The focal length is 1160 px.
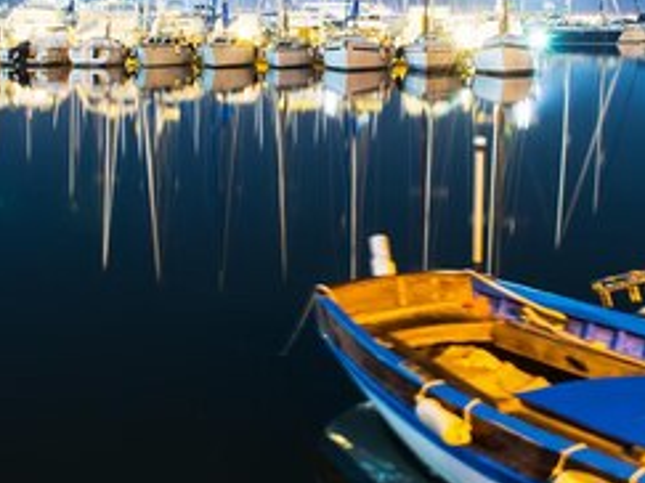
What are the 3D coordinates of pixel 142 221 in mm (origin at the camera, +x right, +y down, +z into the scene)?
(-3724, -416, 23836)

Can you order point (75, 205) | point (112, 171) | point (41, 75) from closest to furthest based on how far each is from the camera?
point (75, 205), point (112, 171), point (41, 75)

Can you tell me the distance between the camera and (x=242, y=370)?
14020mm

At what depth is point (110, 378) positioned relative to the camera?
13576 mm

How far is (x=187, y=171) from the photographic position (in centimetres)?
3084

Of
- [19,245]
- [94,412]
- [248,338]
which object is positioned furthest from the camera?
[19,245]

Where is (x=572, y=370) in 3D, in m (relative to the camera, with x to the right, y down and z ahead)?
(2.33, 1.19, 11.17)

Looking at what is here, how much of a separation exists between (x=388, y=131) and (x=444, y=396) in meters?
32.0

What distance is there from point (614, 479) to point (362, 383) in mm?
3457

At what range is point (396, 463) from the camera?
11.0 metres

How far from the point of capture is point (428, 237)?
2303 cm

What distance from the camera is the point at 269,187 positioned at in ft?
93.0

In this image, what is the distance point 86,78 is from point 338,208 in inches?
1849

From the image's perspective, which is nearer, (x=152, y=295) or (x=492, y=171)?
(x=152, y=295)

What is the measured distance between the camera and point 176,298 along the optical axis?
17474 mm

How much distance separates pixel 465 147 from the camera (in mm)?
36956

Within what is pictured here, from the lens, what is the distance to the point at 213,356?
14.5 metres

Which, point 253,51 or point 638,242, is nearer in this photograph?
point 638,242

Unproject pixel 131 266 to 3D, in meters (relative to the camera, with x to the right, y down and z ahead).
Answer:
(-3.25, 0.42, 19.71)

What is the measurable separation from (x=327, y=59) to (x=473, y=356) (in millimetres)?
59714

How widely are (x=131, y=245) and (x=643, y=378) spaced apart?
12997 millimetres

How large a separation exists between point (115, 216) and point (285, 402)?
40.7 feet

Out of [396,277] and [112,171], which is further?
[112,171]
